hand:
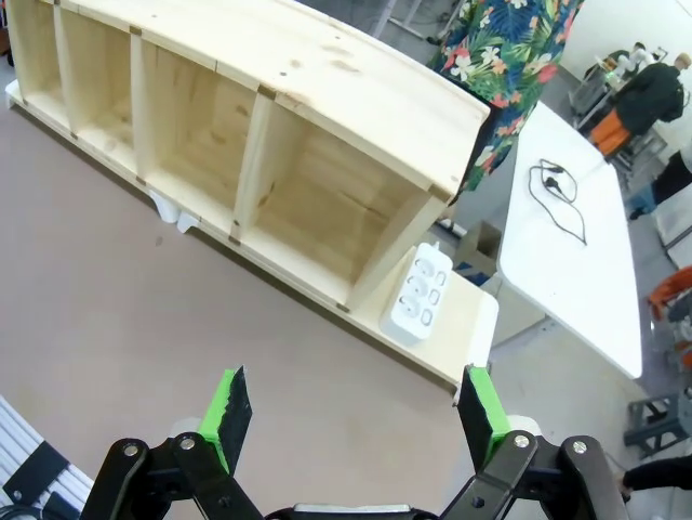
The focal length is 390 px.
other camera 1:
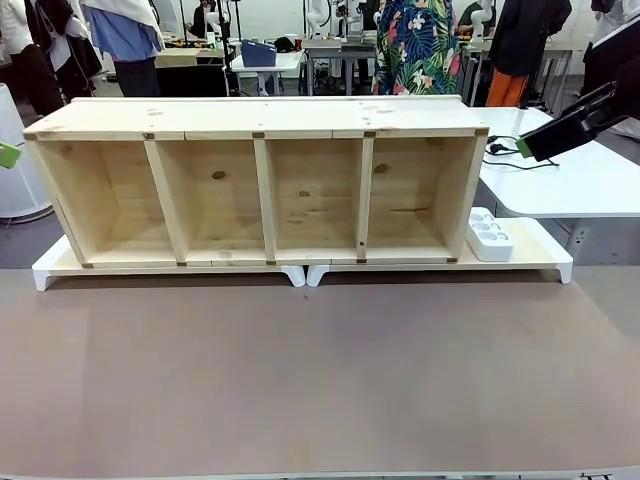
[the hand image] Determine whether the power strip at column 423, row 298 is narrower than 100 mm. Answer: yes
